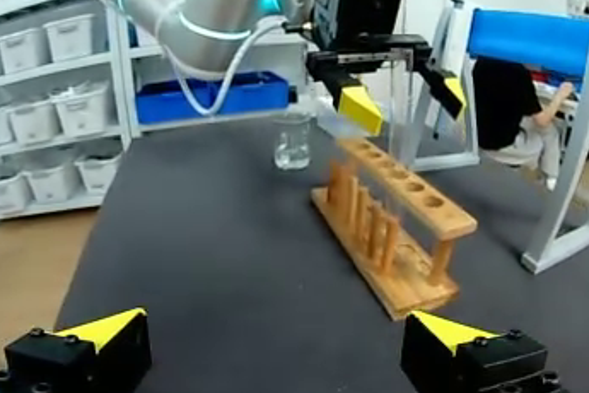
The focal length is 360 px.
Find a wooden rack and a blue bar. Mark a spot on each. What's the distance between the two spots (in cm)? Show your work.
Wooden rack: pixel (410, 281), depth ~ 30.3 cm
Blue bar: pixel (542, 41), depth ~ 30.3 cm
Gap in the image plane ~ 30.8 cm
Depth gap = 30.3 - 30.3 = 0.0 cm
Total distance = sqrt(gap in the image plane**2 + depth gap**2) = sqrt(30.8**2 + 0.0**2) = 30.8 cm
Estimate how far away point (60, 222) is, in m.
1.955
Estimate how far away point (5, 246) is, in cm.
171.2
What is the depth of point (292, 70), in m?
2.484
